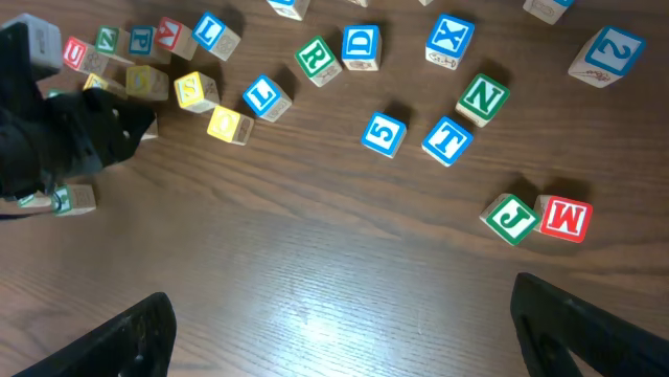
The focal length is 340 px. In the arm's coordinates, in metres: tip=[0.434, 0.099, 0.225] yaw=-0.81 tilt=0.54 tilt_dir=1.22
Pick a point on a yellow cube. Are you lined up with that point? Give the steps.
Yellow cube: pixel (231, 125)
Going straight down, the gripper lands at: (394, 235)
Error right in the image ≈ -0.154 m
Error up in the image ≈ 0.105 m
Image right, in the arm's axes = (cos(yaw), sin(yaw)) = (cos(-0.81), sin(-0.81)) = (0.689, -0.724)
Image up, in the arm's axes = (-sin(yaw), cos(yaw)) = (0.724, 0.689)
Move = error right × image right + error up × image up = -0.154 × (0.689, -0.724) + 0.105 × (0.724, 0.689) = (-0.030, 0.184) m
New position = tip + move = (0.434, 0.099) + (-0.030, 0.184) = (0.404, 0.283) m
Distance to move = √((-0.030)² + 0.184²) = 0.186 m
Lined up (within 0.02 m)? 0.186 ≥ 0.02, so no
